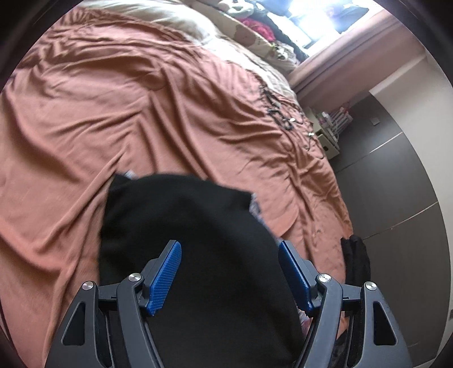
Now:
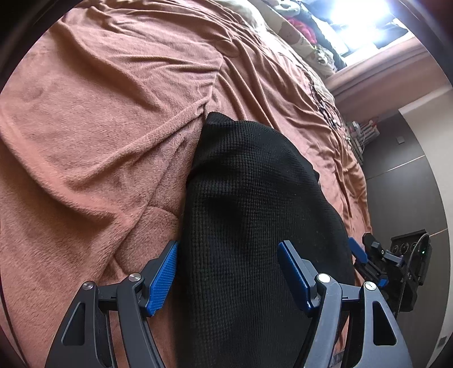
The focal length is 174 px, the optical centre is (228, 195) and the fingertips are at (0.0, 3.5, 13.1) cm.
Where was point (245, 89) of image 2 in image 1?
[163, 125]
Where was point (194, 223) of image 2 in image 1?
[107, 272]
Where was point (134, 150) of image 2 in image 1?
[65, 222]
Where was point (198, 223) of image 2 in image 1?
[110, 272]
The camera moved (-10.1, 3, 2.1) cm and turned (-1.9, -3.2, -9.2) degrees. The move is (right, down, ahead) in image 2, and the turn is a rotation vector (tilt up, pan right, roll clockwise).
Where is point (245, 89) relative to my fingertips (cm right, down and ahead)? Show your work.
Same point in image 1: (163, 125)
Lens distortion: too large to triangulate
Depth by eye ≈ 24.4 cm
Right of the camera ≈ 2.8 cm
Down from the camera ≈ -17.2 cm
Offset = (right, down, depth) - fingertips = (2.8, -17.2, 24.4) - (0.0, 3.5, 13.1) = (2.8, -20.7, 11.3) cm
Between the fingers? no
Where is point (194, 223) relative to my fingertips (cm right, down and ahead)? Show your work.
Same point in image 1: (107, 272)
Lens distortion: too large to triangulate
Depth by eye ≈ 11.3 cm
Right of the camera = (x - centre x) × depth / focal length = (194 - 228) × 11.3 / 174 = -2.2 cm
Down from the camera = (y - centre y) × depth / focal length = (223 - 195) × 11.3 / 174 = 1.8 cm
Offset = (right, down, depth) - fingertips = (-2.2, 1.8, 11.3) - (0.0, 3.5, 13.1) = (-2.2, -1.7, -1.8) cm
Between the fingers? no
